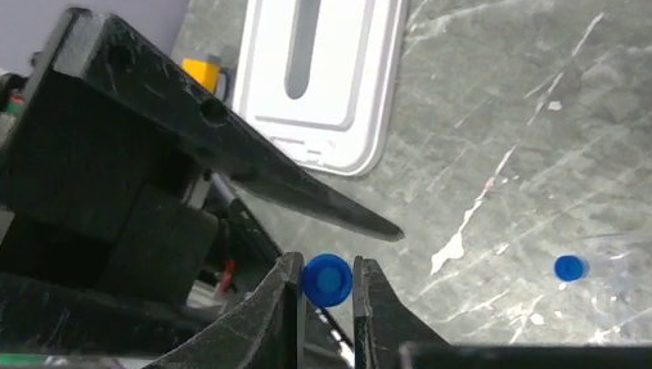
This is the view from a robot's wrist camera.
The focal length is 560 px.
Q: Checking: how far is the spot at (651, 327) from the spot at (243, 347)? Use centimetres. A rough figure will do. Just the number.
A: 31
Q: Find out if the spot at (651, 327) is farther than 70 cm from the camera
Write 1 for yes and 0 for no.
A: 0
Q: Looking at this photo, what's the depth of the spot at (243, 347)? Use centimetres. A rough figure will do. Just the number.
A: 8
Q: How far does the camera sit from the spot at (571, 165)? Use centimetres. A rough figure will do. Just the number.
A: 35
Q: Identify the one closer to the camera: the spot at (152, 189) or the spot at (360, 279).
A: spot at (360, 279)
